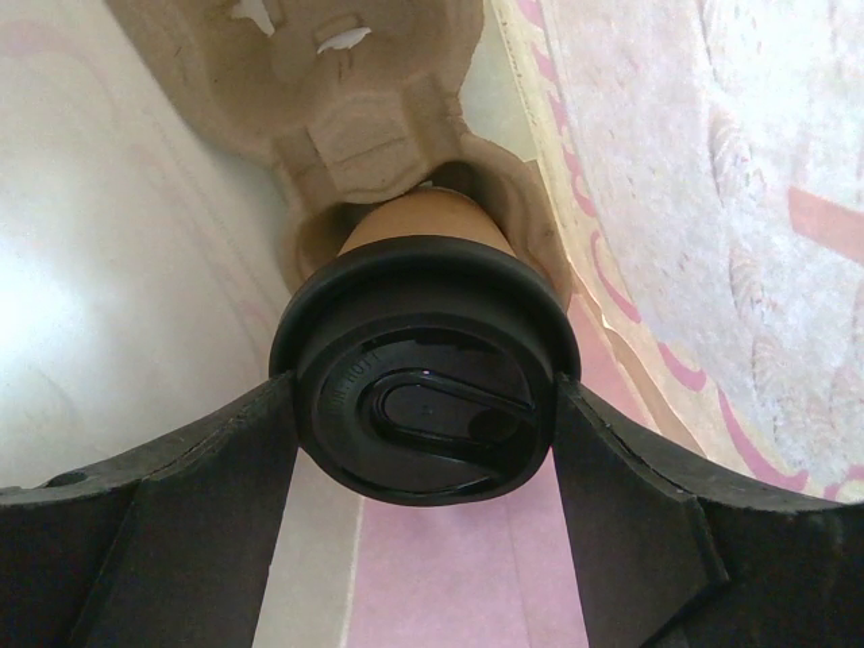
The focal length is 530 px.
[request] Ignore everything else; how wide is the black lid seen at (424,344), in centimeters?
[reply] 7.5 centimeters
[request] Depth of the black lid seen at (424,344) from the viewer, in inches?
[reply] 5.1 inches
